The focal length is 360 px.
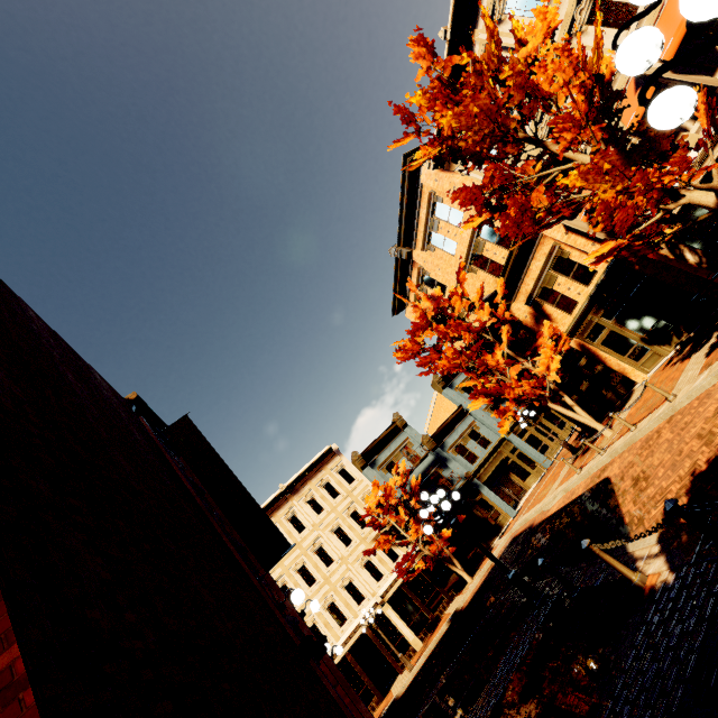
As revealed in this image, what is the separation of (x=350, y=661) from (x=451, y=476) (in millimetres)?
12886

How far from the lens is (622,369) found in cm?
1717

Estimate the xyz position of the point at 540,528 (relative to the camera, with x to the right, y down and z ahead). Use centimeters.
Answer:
(786, 737, 1557)

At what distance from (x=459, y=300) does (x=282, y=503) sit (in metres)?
19.9

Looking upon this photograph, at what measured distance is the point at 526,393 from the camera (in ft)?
52.2

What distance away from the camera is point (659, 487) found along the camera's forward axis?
25.3 feet

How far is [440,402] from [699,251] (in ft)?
75.0

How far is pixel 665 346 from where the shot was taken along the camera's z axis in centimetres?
1538

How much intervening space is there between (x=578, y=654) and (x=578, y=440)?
857 inches

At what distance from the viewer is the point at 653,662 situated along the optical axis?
4137 mm

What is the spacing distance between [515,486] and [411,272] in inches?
725

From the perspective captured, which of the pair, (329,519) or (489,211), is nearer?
(489,211)

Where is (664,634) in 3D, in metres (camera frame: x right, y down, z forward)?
(3.65, 3.29, 4.29)

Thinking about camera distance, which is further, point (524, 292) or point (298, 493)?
point (298, 493)

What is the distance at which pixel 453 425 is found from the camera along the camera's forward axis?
3038cm

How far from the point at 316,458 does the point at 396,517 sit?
25.2 ft

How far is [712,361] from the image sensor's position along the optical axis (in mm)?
9852

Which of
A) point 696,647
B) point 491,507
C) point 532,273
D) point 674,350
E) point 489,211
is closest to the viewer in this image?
point 696,647

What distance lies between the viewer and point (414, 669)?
60.0 feet

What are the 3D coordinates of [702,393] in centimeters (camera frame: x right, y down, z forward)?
(889, 88, 928)

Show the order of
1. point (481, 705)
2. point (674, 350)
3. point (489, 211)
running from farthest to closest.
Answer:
point (674, 350) → point (489, 211) → point (481, 705)

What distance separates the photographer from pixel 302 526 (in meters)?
26.2
